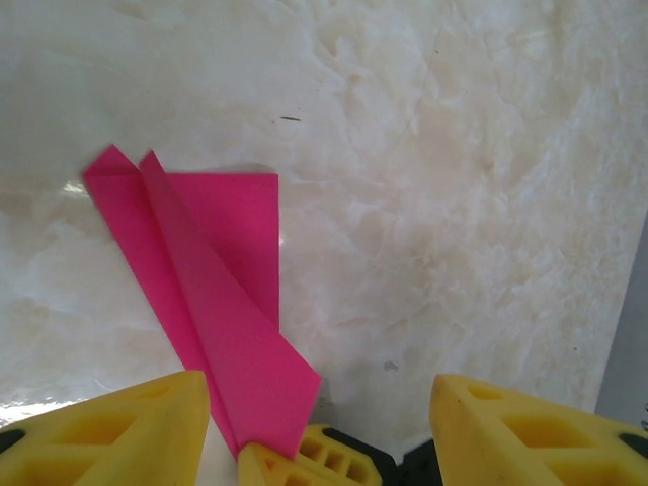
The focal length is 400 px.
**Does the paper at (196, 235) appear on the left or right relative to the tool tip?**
left

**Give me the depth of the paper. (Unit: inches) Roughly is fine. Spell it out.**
six inches

